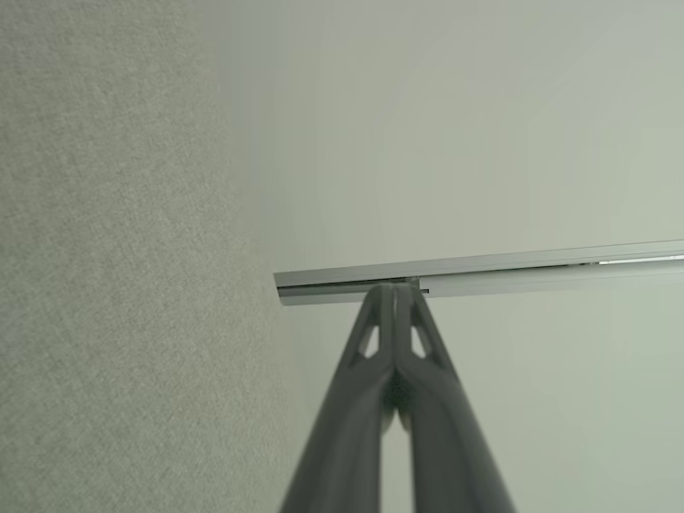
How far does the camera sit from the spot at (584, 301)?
I'd estimate 672mm.
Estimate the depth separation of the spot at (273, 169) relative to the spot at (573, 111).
It's 119mm farther away.
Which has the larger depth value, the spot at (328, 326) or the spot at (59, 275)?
My answer is the spot at (328, 326).
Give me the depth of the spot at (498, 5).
557mm, roughly.
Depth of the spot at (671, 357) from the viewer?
Looks like 668mm.
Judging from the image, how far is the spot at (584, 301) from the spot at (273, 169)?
About 529mm, straight-line.
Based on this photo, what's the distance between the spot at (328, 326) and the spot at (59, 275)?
Roughly 621mm in a straight line.
